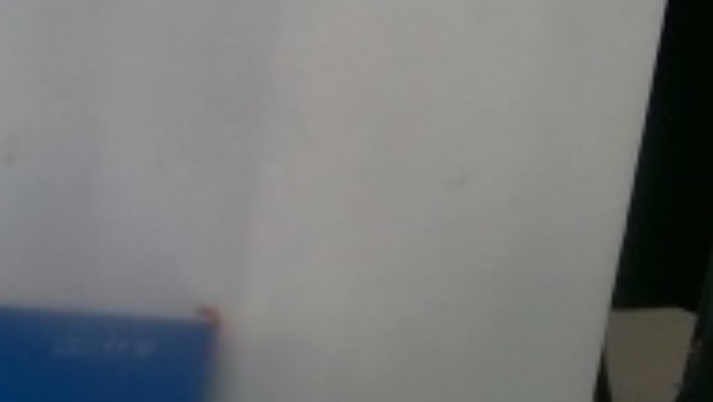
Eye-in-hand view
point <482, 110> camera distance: 29 cm
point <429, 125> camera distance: 29 cm
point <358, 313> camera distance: 31 cm
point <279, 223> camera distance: 29 cm
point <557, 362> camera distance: 32 cm
